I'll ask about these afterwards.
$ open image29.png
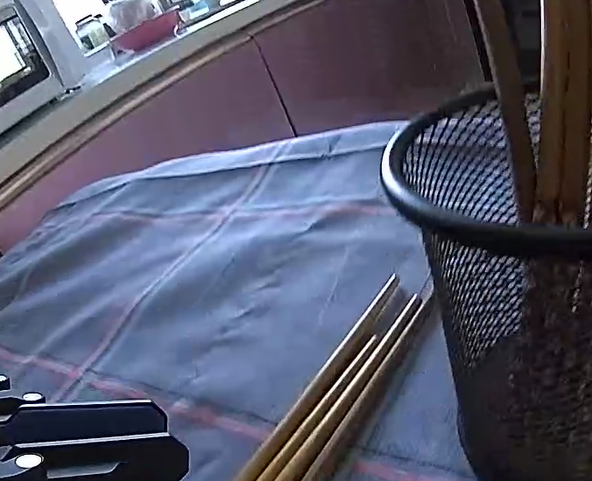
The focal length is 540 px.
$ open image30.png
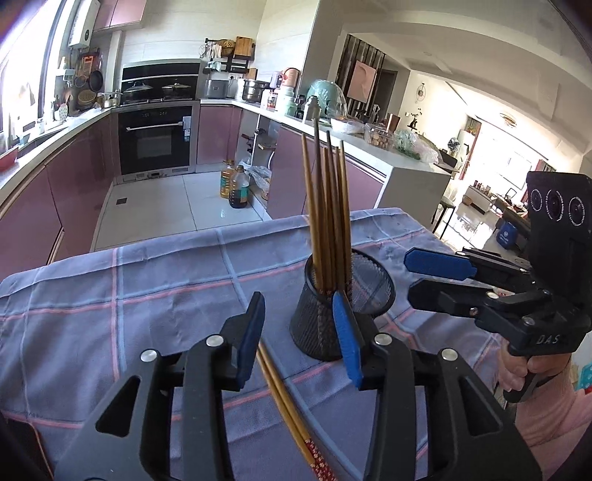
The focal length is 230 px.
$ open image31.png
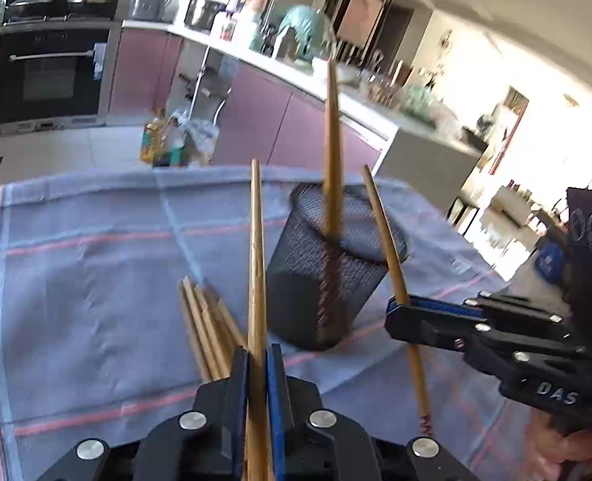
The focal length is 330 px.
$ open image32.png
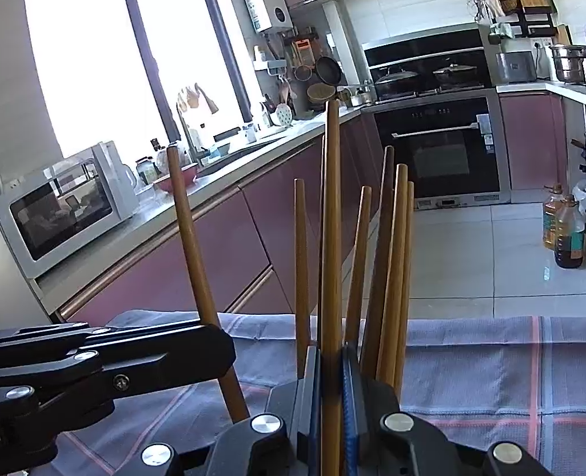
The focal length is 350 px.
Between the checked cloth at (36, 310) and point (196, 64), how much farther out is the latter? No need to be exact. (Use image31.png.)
148 centimetres
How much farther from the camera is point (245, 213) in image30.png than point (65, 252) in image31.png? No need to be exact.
158 centimetres
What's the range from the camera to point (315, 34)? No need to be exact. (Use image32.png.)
258 centimetres
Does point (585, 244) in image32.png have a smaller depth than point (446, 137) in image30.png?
Yes
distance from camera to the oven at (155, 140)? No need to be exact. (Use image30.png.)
175 centimetres
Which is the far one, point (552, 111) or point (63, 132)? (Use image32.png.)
Point (552, 111)
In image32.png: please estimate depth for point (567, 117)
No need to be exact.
139 centimetres
